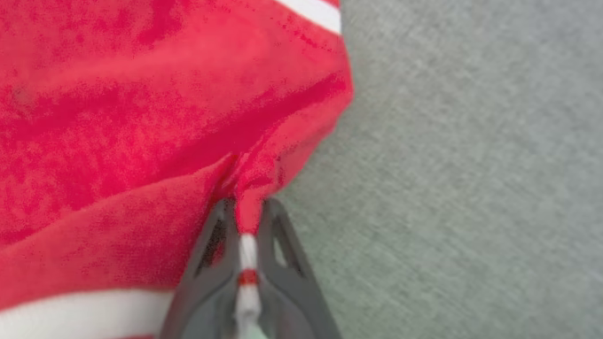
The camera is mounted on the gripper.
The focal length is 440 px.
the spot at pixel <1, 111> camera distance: 10 cm
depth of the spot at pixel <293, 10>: 12 cm
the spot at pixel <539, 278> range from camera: 14 cm
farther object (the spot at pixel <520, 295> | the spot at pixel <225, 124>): the spot at pixel <520, 295>
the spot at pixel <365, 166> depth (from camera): 13 cm
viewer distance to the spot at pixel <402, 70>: 13 cm
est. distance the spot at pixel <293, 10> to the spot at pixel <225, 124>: 4 cm
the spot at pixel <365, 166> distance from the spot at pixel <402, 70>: 3 cm
